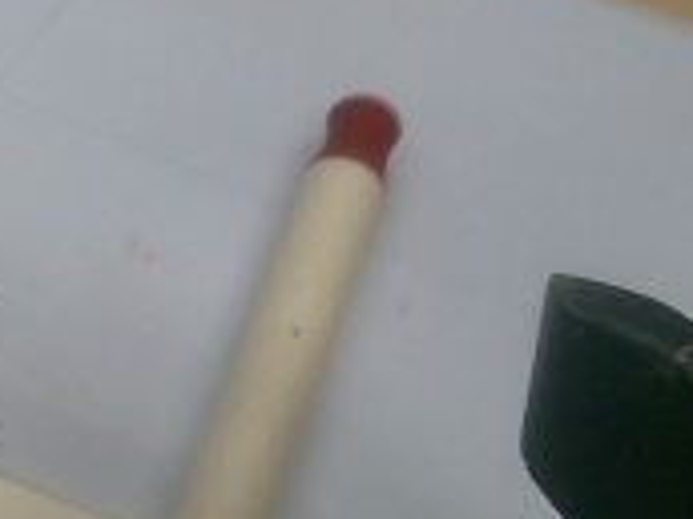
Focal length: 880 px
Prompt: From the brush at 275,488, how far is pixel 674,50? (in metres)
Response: 0.228 metres

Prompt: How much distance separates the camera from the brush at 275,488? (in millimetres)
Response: 202 millimetres

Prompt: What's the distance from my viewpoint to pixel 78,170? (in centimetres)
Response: 24.2 centimetres

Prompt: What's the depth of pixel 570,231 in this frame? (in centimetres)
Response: 27.9 centimetres

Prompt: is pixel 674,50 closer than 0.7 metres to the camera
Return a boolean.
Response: True

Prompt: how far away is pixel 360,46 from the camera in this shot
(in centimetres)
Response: 30.1 centimetres

